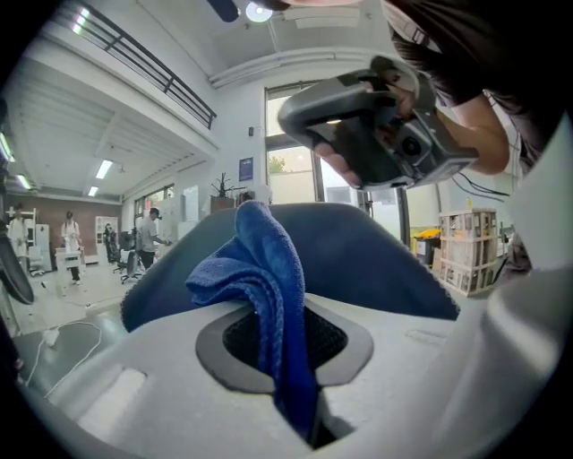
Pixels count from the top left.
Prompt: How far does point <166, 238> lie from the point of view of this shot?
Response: about 2.34 m

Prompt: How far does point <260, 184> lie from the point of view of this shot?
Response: about 2.38 m

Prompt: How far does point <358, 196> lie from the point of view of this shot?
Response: about 2.29 m

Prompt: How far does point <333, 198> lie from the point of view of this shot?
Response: about 2.41 m

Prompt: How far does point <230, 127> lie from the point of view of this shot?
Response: about 2.55 m

